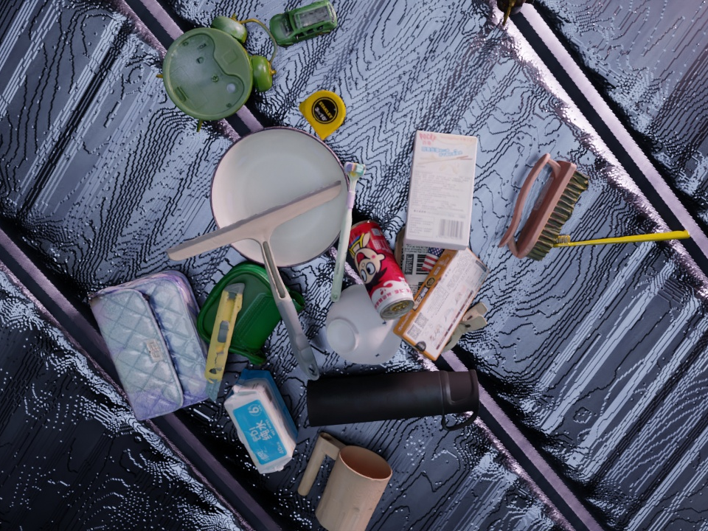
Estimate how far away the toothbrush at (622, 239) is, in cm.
95.4
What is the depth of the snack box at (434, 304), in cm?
92.7
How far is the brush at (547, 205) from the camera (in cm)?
92.5
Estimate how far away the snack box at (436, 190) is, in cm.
91.0
